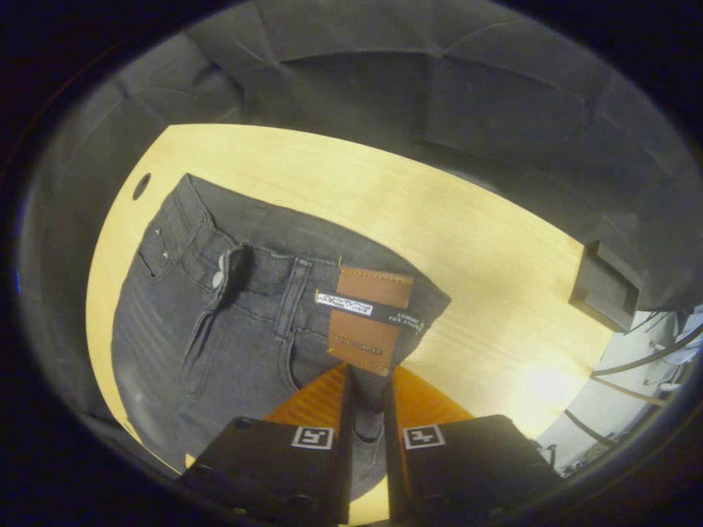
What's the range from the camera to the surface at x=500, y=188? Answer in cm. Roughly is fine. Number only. 70
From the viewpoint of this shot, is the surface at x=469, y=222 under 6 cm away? no
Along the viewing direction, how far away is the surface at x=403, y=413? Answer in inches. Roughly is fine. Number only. 3
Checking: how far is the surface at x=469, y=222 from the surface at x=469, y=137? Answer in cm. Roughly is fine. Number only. 59
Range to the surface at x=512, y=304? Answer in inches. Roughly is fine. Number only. 5
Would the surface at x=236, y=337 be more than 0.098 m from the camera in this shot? yes
